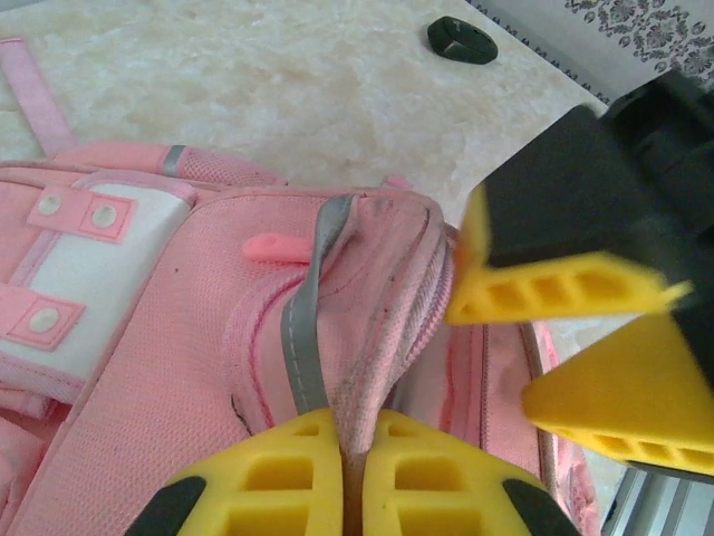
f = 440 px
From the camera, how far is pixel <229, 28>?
49.4 cm
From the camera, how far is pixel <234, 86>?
45.4 cm
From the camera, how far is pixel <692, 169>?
8.4 cm
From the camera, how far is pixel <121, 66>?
43.1 cm
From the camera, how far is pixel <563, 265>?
9.5 cm
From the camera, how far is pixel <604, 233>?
8.5 cm
